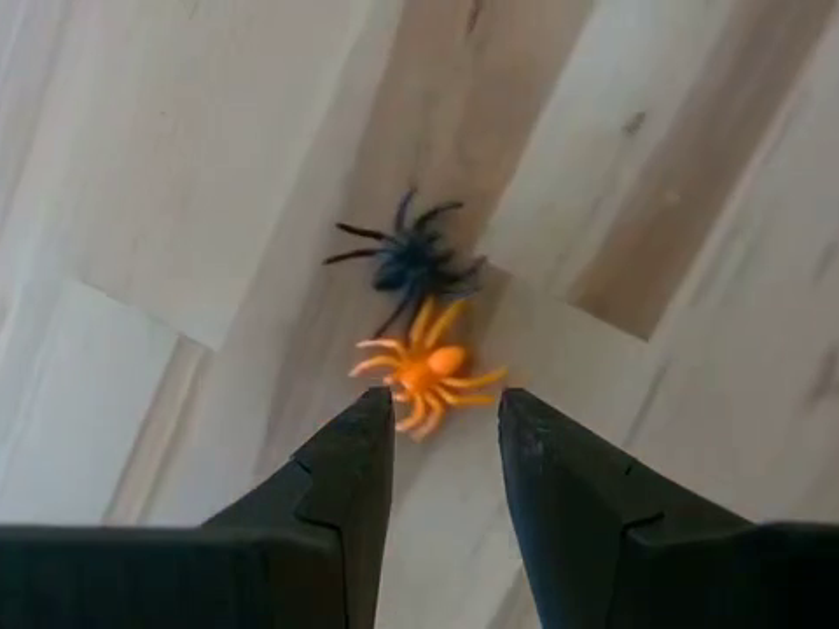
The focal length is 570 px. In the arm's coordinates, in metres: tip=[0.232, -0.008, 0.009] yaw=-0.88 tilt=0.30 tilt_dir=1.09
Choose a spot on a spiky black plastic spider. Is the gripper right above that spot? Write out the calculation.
Spiky black plastic spider: pixel (415, 273)
Going straight down, the gripper lands at: (456, 395)
Error right in the image ~ -0.009 m
Error up in the image ~ 0.028 m
Image right, in the arm's axes = (cos(yaw), sin(yaw)) = (cos(-0.88), sin(-0.88)) = (0.637, -0.771)
Image up, in the arm's axes = (-sin(yaw), cos(yaw)) = (0.771, 0.637)
Move = error right * image right + error up * image up = -0.009 * (0.637, -0.771) + 0.028 * (0.771, 0.637) = (0.016, 0.025) m
Goal = tip + move = (0.232, -0.008) + (0.016, 0.025) = (0.248, 0.017) m
Length of the move = sqrt(0.016**2 + 0.025**2) = 0.030 m
Lined up (within 0.02 m)? 0.030 >= 0.02, so no
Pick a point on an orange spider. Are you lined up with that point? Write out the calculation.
Orange spider: pixel (425, 364)
Going straight down, the gripper lands at: (456, 395)
Error right in the image ~ -0.006 m
Error up in the image ~ 0.008 m
Image right, in the arm's axes = (cos(yaw), sin(yaw)) = (cos(-0.88), sin(-0.88)) = (0.637, -0.771)
Image up, in the arm's axes = (-sin(yaw), cos(yaw)) = (0.771, 0.637)
Move = error right * image right + error up * image up = -0.006 * (0.637, -0.771) + 0.008 * (0.771, 0.637) = (0.002, 0.010) m
Goal = tip + move = (0.232, -0.008) + (0.002, 0.010) = (0.234, 0.002) m
Length of the move = sqrt(0.002**2 + 0.010**2) = 0.010 m
Lined up (within 0.02 m)? 0.010 < 0.02, so yes
